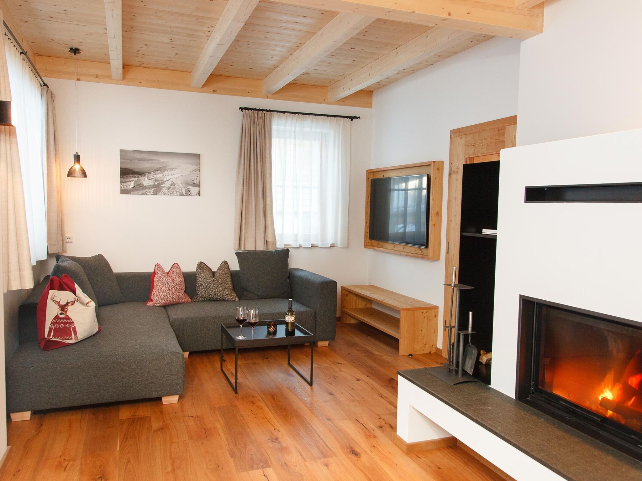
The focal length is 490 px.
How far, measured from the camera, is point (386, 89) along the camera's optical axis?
5708mm

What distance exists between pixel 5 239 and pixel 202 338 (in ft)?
6.55

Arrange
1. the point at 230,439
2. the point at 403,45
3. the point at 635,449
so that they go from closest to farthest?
1. the point at 635,449
2. the point at 230,439
3. the point at 403,45

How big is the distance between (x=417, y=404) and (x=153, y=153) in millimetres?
3793

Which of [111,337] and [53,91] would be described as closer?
[111,337]

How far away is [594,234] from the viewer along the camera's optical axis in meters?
2.12

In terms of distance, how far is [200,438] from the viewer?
2.89 m

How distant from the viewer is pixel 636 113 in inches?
92.8

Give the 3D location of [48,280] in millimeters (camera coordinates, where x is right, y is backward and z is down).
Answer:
(-2231, -4038, 330)

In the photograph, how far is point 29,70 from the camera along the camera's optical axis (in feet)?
13.2

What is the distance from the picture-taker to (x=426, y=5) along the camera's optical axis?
270 cm

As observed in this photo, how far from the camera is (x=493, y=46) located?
3.97 meters

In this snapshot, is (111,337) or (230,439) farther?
(111,337)

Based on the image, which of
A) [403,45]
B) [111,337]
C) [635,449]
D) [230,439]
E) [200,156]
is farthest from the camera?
[200,156]

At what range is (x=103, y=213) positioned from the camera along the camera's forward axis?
501cm

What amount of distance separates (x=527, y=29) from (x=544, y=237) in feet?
4.32

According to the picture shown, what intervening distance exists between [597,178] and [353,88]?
3.46 m

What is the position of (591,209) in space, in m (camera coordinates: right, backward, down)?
(1.17, -2.14, -0.13)

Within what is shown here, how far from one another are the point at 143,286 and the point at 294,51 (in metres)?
2.69

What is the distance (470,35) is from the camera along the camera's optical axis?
12.4ft

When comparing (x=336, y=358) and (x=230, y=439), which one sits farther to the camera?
(x=336, y=358)

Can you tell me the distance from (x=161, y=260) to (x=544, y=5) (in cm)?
414

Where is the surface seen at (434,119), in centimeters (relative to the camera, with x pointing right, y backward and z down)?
(109, -475, -116)
